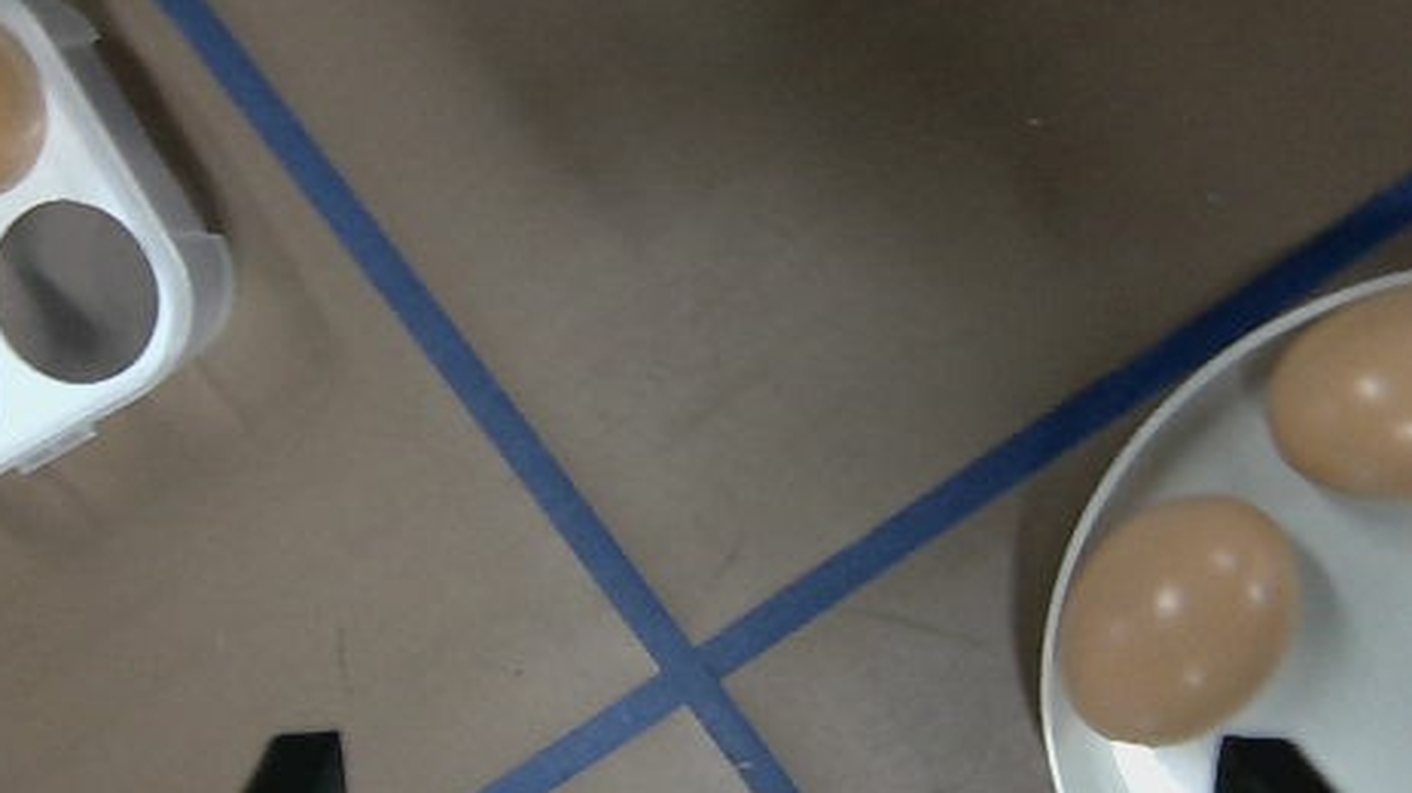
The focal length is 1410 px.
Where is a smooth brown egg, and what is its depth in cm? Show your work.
Pixel: (1181, 614)
Edges: (1081, 715), (1273, 523)
Size in pixels = √((1273 - 1081)² + (715 - 523)²) = 272 px
Actual size ≈ 5.7 cm
Depth = focal length · actual size / size in pixels = 1410 · 5.7 / 272 = 29.5 cm
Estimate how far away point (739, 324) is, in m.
0.323
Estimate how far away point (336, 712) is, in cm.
34.9
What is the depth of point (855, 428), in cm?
32.5
